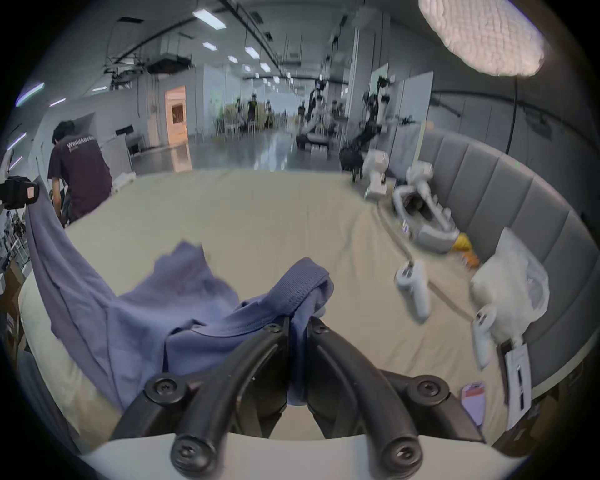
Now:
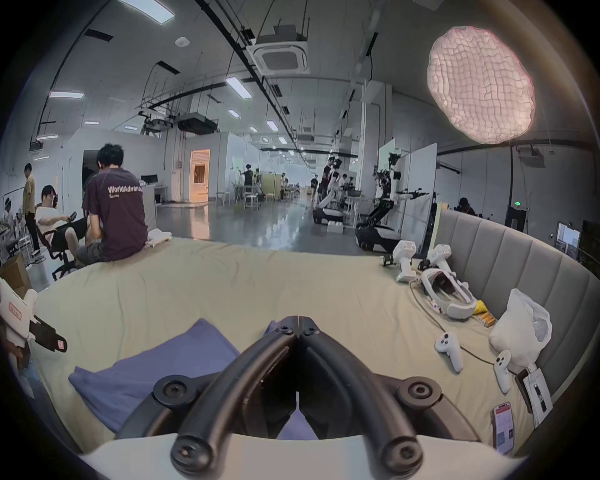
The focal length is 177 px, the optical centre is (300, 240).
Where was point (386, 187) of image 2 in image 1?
[373, 110]
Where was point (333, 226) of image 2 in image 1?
[317, 151]
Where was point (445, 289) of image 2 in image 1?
[422, 215]
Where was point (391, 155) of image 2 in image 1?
[380, 78]
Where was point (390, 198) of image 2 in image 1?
[377, 122]
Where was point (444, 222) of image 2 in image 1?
[428, 141]
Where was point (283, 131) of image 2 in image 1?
[265, 58]
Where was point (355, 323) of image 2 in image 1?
[293, 237]
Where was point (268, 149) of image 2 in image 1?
[251, 78]
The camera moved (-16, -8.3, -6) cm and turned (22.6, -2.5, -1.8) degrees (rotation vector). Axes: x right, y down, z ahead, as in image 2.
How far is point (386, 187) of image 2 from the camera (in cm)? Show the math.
Same point in image 1: (373, 110)
Lens distortion: too large to triangulate
Depth by eye ~ 235.7 cm
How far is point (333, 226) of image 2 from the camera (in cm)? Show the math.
Same point in image 1: (317, 151)
Lens distortion: too large to triangulate
Depth by eye ~ 345.7 cm
